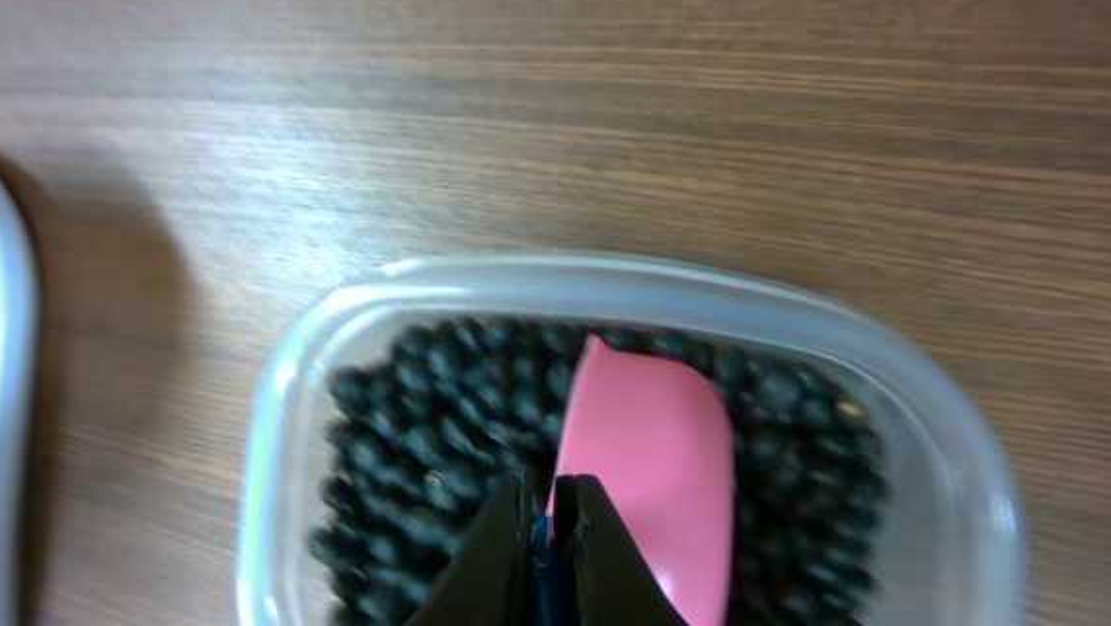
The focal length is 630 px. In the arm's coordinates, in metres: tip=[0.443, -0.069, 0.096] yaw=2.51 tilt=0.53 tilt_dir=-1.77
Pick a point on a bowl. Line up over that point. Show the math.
Bowl: at (950, 556)
Where the gripper would land: (633, 402)
Error right in the picture ≈ 0.088 m
Error up in the picture ≈ -0.039 m
Picture right, in the arm's axes = (cos(yaw), sin(yaw)) = (cos(2.51), sin(2.51)) = (-0.807, 0.590)
Picture up, in the arm's axes = (-sin(yaw), cos(yaw)) = (-0.590, -0.807)
Move = error right × picture right + error up × picture up = 0.088 × (-0.807, 0.590) + (-0.039) × (-0.590, -0.807) = (-0.048, 0.083) m
New position = tip + move = (0.443, -0.069) + (-0.048, 0.083) = (0.395, 0.014) m
Length of the move = √((-0.048)² + 0.083²) = 0.096 m
Lined up before moving (within 0.02 m)? 0.096 ≥ 0.02, so no
